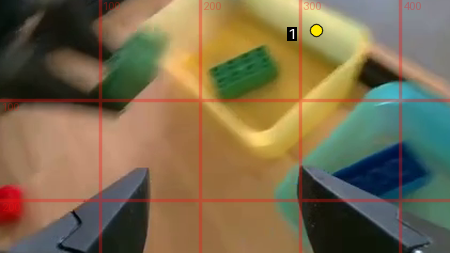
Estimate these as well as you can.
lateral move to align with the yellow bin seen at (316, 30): 4 inches right
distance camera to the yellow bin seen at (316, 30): 12 inches
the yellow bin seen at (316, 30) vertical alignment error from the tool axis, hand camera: 1 inch up
